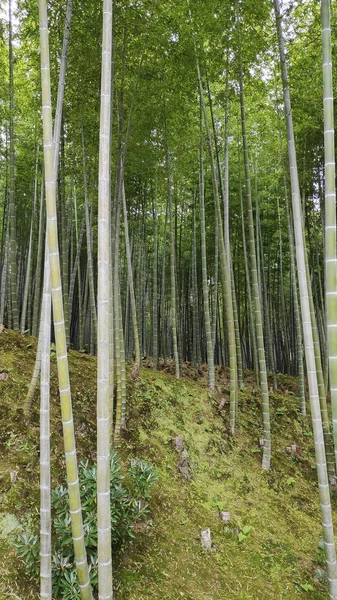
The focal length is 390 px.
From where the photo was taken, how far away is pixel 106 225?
67.6 inches

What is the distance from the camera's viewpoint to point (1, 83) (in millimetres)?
4484

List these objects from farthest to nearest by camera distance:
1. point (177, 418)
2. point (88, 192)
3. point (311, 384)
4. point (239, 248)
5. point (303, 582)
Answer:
1. point (239, 248)
2. point (88, 192)
3. point (177, 418)
4. point (303, 582)
5. point (311, 384)

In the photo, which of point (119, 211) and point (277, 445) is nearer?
point (119, 211)

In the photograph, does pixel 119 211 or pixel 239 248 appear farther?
pixel 239 248

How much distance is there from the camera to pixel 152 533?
290 cm

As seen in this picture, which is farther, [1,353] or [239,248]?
[239,248]

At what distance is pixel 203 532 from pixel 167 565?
46 centimetres

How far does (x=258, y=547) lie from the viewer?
3223mm

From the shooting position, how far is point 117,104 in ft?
12.8

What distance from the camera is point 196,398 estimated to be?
16.2ft

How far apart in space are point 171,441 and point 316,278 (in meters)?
5.60

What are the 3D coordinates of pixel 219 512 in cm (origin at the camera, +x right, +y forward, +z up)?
(46, 346, -191)

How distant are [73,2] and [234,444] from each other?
4.50 meters

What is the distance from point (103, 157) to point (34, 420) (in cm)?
227

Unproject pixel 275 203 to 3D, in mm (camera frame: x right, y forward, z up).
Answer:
(2168, 7812, 1955)

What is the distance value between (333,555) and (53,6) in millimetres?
4356

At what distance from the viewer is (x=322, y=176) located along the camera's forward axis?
19.2 ft

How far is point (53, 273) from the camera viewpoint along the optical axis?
1.73 meters

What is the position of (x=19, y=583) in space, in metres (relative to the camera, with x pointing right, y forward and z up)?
(-0.83, 2.15, -1.58)

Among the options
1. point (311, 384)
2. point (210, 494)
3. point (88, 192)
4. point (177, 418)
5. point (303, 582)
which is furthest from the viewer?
point (88, 192)

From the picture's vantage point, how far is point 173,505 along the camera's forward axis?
3.27 metres

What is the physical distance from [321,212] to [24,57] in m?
4.51
